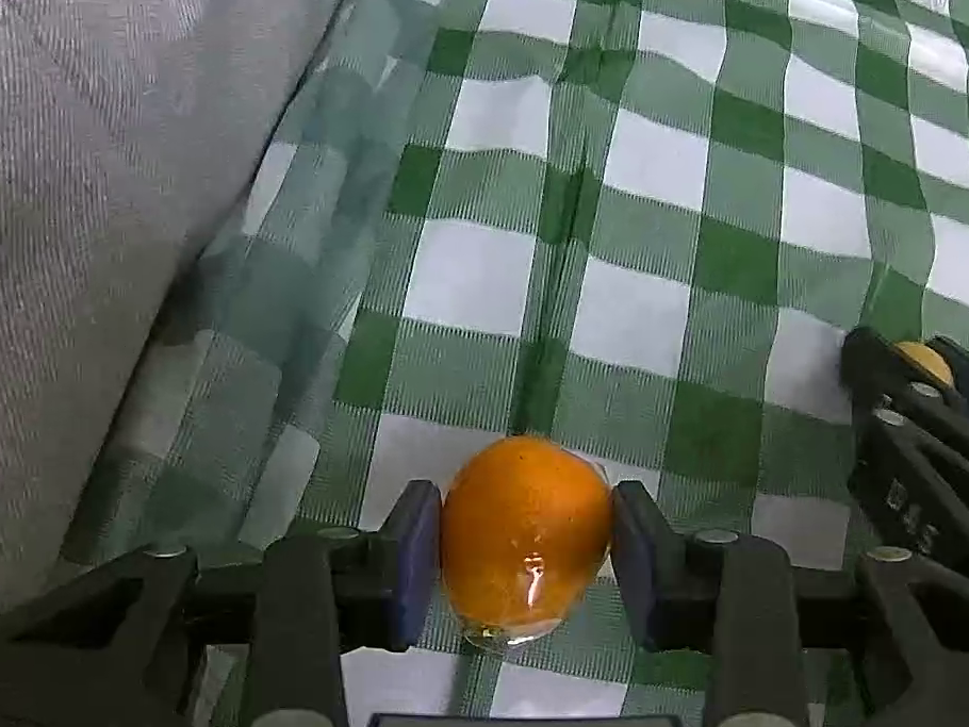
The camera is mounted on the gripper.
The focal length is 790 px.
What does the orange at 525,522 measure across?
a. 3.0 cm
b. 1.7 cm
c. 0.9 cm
a.
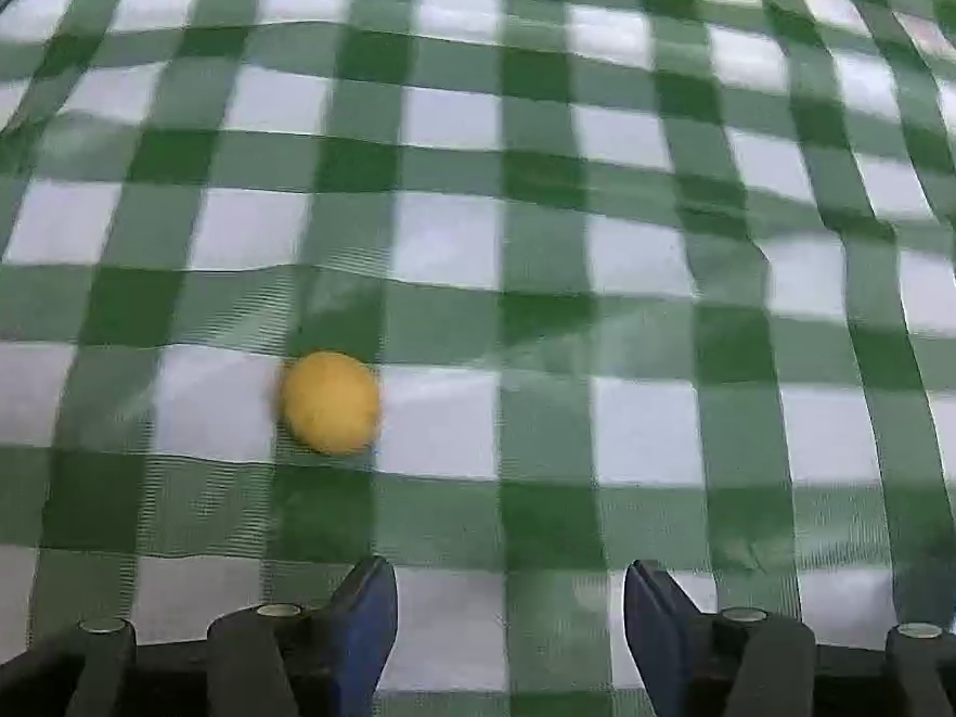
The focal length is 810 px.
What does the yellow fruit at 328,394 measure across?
2.4 cm.
